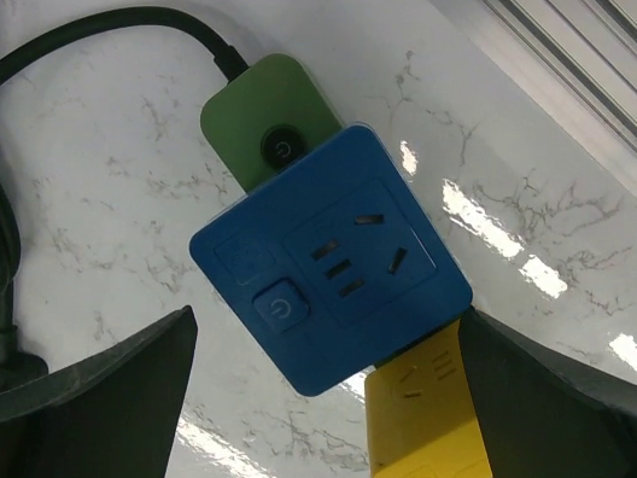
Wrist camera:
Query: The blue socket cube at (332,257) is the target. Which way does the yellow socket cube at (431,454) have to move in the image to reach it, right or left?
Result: Left
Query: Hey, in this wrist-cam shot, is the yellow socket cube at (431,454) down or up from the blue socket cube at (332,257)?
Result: Down
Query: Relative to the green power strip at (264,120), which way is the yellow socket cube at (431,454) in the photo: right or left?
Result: Right
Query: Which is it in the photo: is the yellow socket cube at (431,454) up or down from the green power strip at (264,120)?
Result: Down
